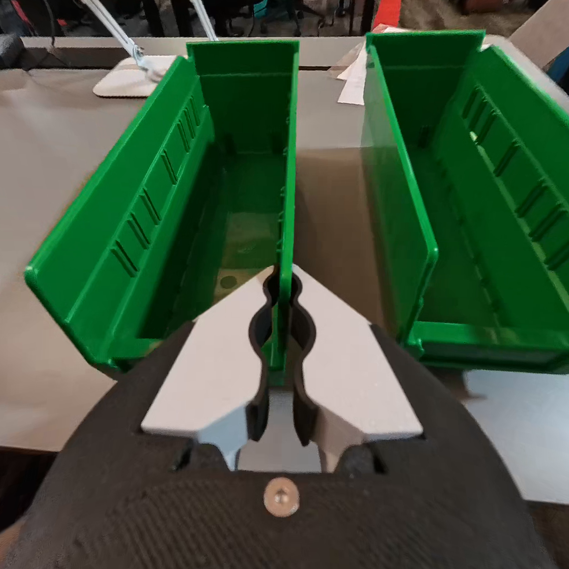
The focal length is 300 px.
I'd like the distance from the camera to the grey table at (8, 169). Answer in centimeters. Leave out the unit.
34.5
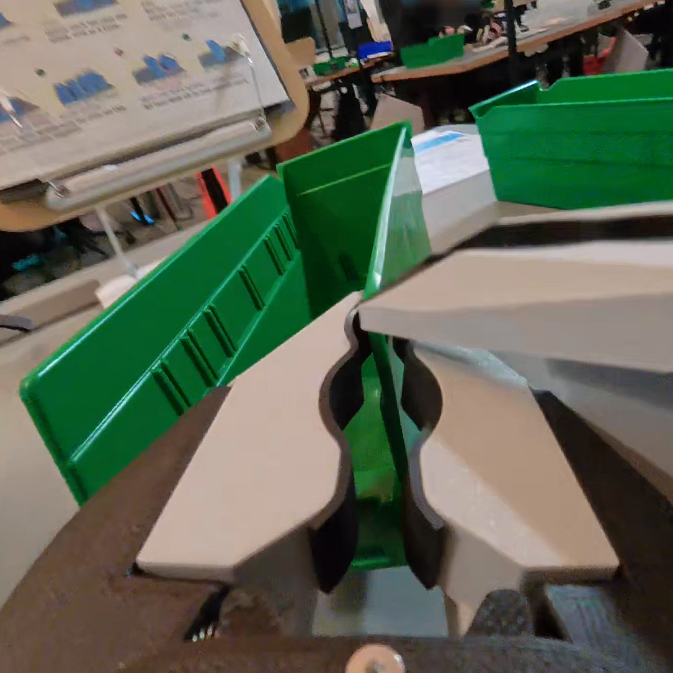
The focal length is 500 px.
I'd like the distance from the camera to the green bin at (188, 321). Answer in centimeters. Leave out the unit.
22.4
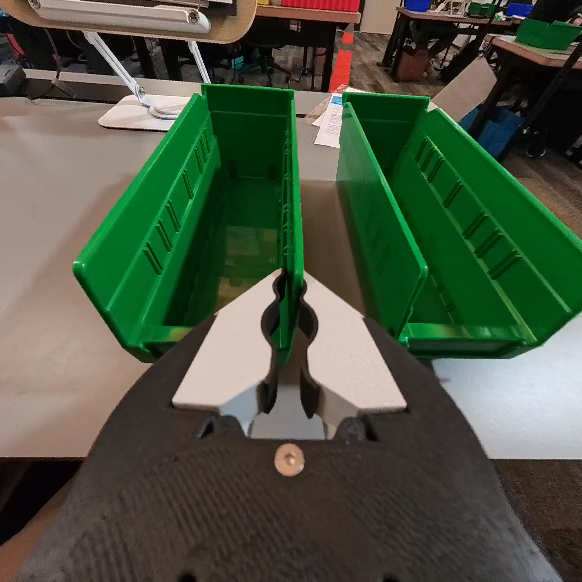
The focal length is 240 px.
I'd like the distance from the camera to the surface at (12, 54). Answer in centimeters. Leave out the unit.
210.3
